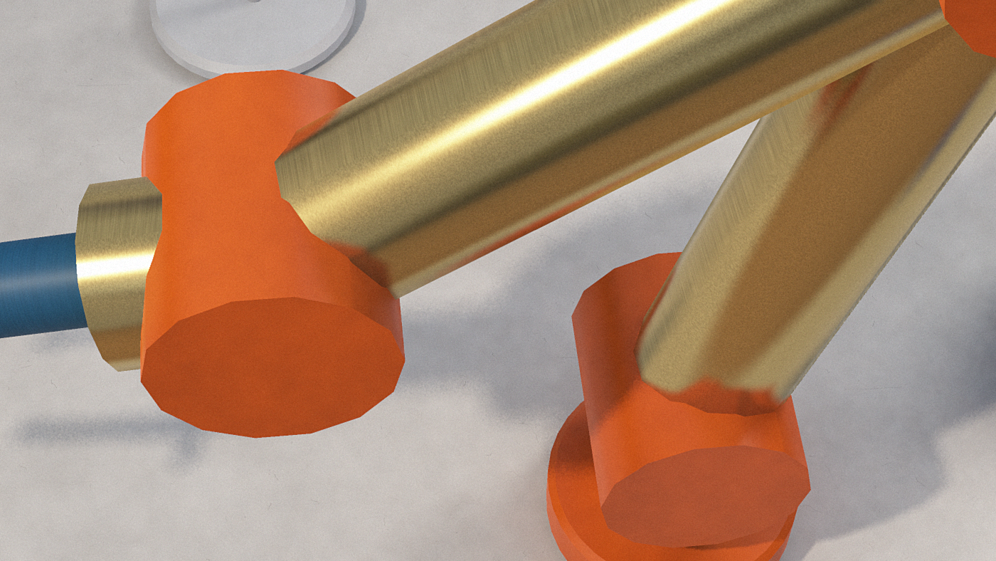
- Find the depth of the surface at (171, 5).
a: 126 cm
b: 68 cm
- a
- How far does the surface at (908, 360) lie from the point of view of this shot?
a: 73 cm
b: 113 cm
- b
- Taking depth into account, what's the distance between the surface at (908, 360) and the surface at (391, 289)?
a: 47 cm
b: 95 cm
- a
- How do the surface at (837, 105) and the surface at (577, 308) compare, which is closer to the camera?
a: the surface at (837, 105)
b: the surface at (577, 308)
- a
